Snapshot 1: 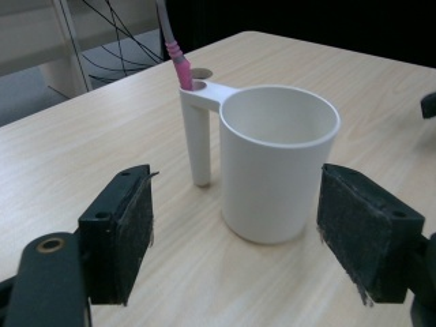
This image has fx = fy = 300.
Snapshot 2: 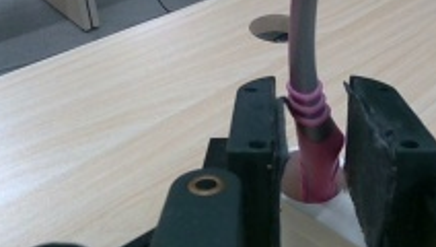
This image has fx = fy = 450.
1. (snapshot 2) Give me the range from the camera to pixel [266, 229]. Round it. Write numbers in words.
eight centimetres
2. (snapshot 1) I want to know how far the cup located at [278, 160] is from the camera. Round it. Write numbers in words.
sixteen centimetres
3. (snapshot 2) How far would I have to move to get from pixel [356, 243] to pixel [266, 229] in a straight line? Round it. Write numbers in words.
two centimetres
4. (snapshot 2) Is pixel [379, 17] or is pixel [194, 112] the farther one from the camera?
pixel [379, 17]
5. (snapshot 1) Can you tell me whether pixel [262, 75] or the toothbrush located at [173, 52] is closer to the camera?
the toothbrush located at [173, 52]
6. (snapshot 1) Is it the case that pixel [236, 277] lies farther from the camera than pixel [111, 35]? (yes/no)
no
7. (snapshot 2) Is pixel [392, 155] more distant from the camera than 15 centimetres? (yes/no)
no
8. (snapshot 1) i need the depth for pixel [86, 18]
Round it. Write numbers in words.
one hundred thirty-eight centimetres
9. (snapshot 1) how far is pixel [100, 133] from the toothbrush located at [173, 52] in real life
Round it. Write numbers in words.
nineteen centimetres
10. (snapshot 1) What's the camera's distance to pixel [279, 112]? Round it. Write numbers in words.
twenty-three centimetres
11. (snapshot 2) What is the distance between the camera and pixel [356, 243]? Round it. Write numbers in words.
nine centimetres
